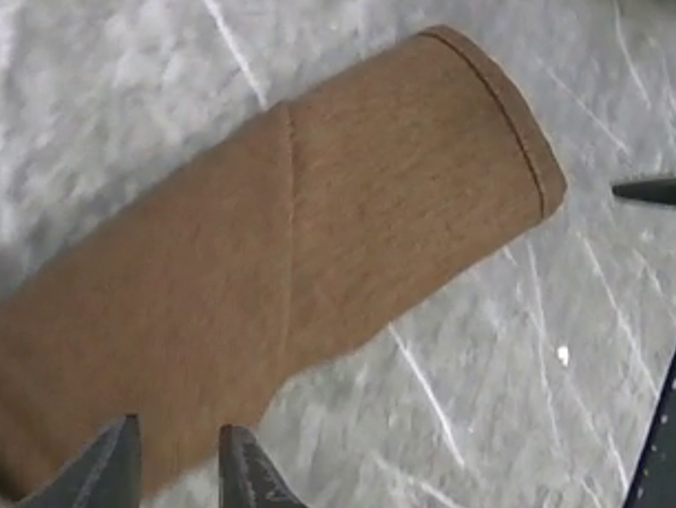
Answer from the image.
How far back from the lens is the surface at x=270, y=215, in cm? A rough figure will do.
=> 29cm.
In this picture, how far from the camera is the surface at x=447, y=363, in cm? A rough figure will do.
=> 37cm.
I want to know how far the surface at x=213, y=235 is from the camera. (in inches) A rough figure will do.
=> 11in.
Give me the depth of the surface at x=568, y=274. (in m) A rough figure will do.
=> 0.42m.
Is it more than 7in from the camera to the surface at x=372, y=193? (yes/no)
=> Yes.
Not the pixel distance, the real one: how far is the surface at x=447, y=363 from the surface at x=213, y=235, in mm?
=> 136mm.
